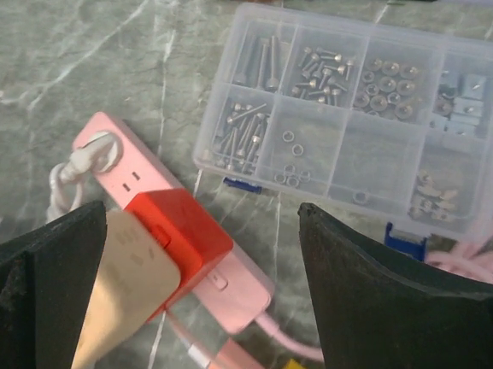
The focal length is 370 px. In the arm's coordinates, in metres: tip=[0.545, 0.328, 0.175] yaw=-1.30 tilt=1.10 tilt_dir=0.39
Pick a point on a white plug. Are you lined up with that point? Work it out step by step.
White plug: pixel (139, 275)
Where the gripper would land if lowered straight down: (253, 225)
Offset right in the picture ≈ -0.039 m
Offset up in the picture ≈ -0.030 m
Picture right, in the arm's axes = (cos(yaw), sin(yaw)) = (cos(-1.30), sin(-1.30)) = (0.267, -0.964)
Picture up, in the arm's axes = (-sin(yaw), cos(yaw)) = (0.964, 0.267)
Move = offset right × picture right + offset up × picture up = -0.039 × (0.267, -0.964) + (-0.030) × (0.964, 0.267) = (-0.039, 0.030) m
Goal = tip + move = (0.545, 0.328) + (-0.039, 0.030) = (0.506, 0.358) m
Length of the move = √((-0.039)² + 0.030²) = 0.049 m
Lined up (within 0.02 m)? 0.049 ≥ 0.02, so no
